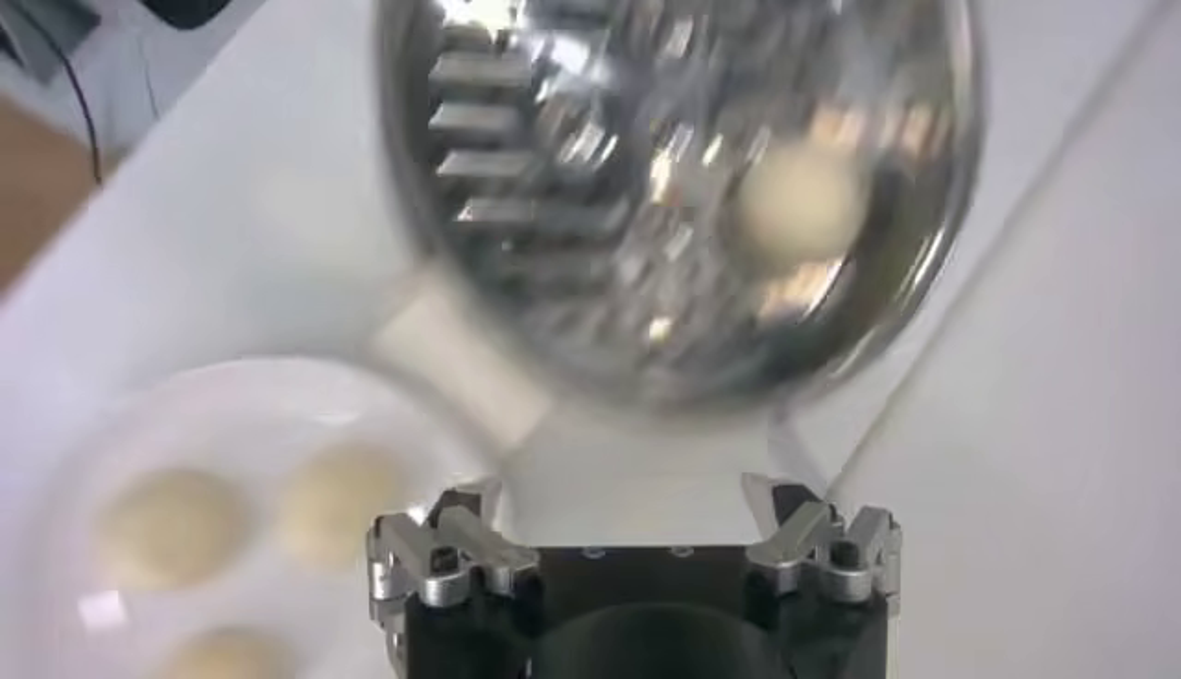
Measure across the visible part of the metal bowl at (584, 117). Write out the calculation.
Actual span ≈ 28.4 cm
Opposite edges: (403, 204), (966, 204)
Apparent span = 966 - 403 = 563 px
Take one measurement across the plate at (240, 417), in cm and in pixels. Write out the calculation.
Actual span ≈ 19.2 cm
Opposite edges: (261, 360), (261, 628)
Apparent span = 628 - 360 = 268 px
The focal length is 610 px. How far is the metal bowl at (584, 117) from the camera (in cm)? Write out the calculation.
Depth = focal length · actual span / apparent span = 610 · 28.4 / 563 = 30.8 cm
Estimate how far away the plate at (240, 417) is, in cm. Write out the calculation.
Depth = focal length · actual span / apparent span = 610 · 19.2 / 268 = 43.7 cm
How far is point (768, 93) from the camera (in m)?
0.341
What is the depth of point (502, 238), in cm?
31.6
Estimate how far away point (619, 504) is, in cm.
49.8
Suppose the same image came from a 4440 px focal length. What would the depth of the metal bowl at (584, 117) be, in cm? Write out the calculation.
Depth = focal length · actual span / apparent span = 4440 · 28.4 / 563 = 224.0 cm
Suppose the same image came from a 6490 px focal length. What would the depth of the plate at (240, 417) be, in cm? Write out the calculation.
Depth = focal length · actual span / apparent span = 6490 · 19.2 / 268 = 465.0 cm
